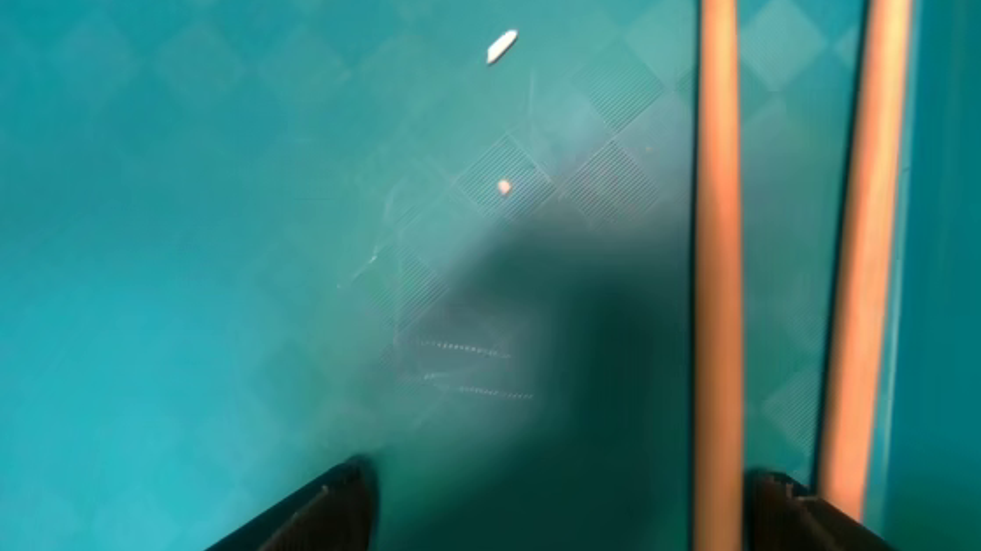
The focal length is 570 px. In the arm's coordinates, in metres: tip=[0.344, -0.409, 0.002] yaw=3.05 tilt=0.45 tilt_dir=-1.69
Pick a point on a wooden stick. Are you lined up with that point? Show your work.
Wooden stick: at (874, 169)
Spot straight below the gripper: (558, 489)
Offset right in the picture ≈ 0.051 m
Offset up in the picture ≈ 0.055 m
Picture right, in the arm's axes = (cos(yaw), sin(yaw)) = (cos(3.05), sin(3.05)) = (-0.996, 0.091)
Picture up, in the arm's axes = (-sin(yaw), cos(yaw)) = (-0.091, -0.996)
Move = offset right * picture right + offset up * picture up = 0.051 * (-0.996, 0.091) + 0.055 * (-0.091, -0.996) = (-0.056, -0.050) m
New position = tip + move = (0.344, -0.409) + (-0.056, -0.050) = (0.288, -0.459) m
Length of the move = sqrt((-0.056)^2 + (-0.050)^2) = 0.075 m
Lined up (within 0.02 m)? 0.075 >= 0.02, so no
